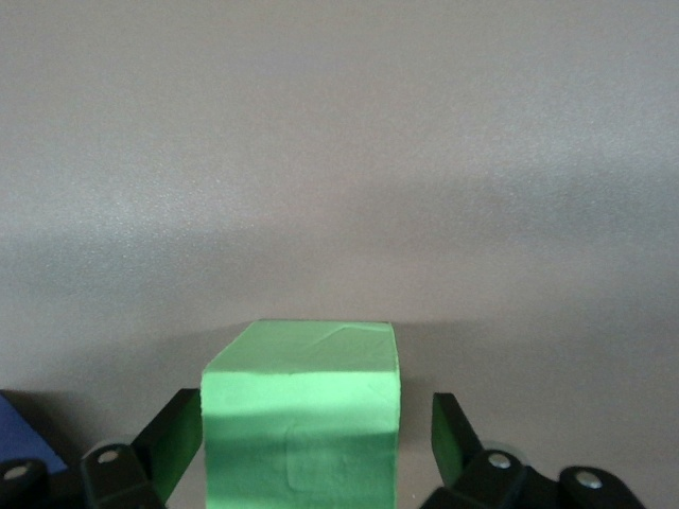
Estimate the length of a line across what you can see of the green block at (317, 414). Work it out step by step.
Actual size: about 5.9 cm
Edge pixels: (202, 414), (400, 414)
Size in pixels = 400 - 202 = 198 px
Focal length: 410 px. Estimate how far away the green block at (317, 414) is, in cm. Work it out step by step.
Depth = focal length * actual size / size in pixels = 410 * 5.9 / 198 = 12.2 cm
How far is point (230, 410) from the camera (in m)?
0.121
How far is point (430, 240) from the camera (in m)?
0.172
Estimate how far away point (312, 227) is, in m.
0.174
